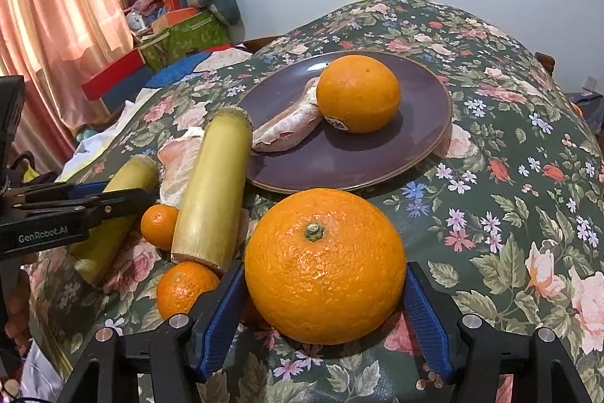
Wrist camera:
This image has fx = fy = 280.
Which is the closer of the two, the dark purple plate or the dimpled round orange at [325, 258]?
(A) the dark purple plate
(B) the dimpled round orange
B
